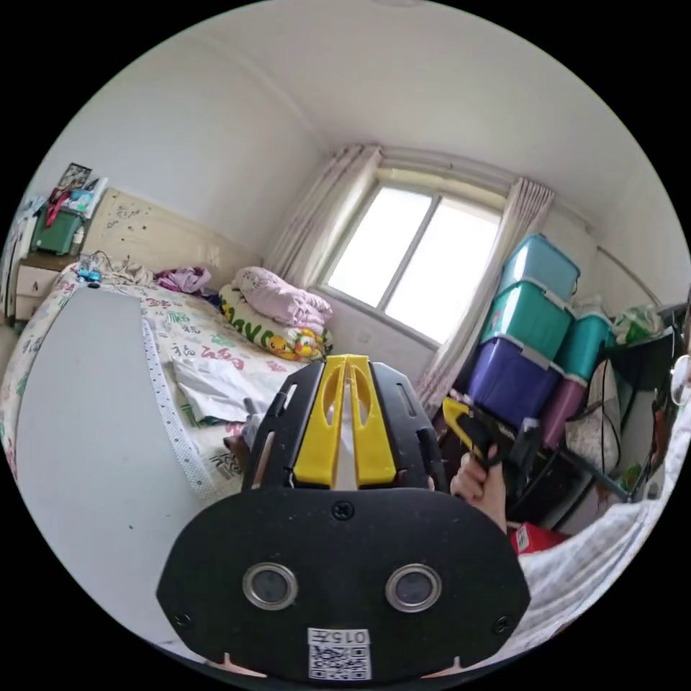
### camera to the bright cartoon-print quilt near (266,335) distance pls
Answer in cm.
125.1

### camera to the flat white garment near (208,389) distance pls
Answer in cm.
60.6

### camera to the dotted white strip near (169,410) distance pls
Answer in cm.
41.1

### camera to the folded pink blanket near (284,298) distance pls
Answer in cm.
125.6

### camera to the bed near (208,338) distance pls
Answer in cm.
95.3

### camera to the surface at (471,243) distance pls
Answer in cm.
150.0

